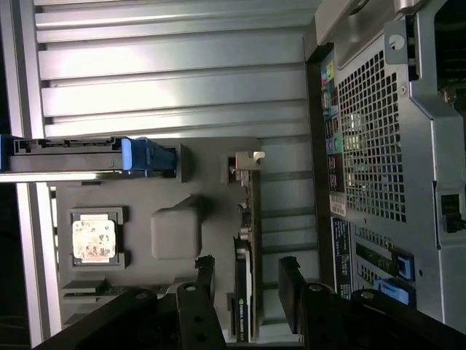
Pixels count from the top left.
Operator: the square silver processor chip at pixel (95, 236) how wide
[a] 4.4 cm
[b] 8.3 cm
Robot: [a] 4.4 cm
